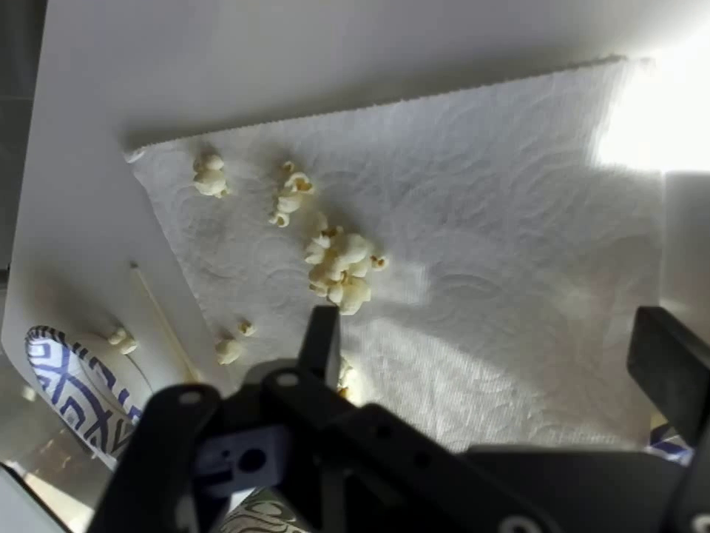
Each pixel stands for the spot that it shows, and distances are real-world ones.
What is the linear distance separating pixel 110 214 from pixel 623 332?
31.5cm

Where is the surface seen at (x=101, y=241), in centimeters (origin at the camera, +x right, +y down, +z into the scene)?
(-17.7, -1.7, 39.1)

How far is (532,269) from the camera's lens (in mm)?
214

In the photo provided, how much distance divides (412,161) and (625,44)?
0.285ft

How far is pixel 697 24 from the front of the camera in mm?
147

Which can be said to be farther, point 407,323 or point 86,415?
point 86,415

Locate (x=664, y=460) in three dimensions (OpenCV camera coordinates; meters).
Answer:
(0.053, 0.034, 0.091)

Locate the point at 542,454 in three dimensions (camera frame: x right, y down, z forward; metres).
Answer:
(0.033, 0.033, 0.093)

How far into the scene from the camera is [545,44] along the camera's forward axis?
171 mm

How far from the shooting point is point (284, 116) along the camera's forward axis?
244mm

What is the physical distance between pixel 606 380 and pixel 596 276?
5.0 centimetres

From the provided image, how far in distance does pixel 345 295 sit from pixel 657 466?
185mm

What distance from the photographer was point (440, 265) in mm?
238

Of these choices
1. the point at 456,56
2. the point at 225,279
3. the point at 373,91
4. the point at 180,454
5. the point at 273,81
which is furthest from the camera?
the point at 225,279

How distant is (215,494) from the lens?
112 mm

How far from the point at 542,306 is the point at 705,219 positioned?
0.227 feet

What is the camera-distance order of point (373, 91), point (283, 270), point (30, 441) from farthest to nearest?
point (30, 441), point (283, 270), point (373, 91)

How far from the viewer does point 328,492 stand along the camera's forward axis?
9.7cm

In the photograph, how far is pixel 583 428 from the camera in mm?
239

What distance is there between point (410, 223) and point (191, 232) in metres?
0.151

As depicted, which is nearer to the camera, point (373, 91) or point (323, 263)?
point (373, 91)

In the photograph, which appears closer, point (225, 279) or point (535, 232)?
point (535, 232)

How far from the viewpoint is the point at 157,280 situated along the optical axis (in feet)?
1.236
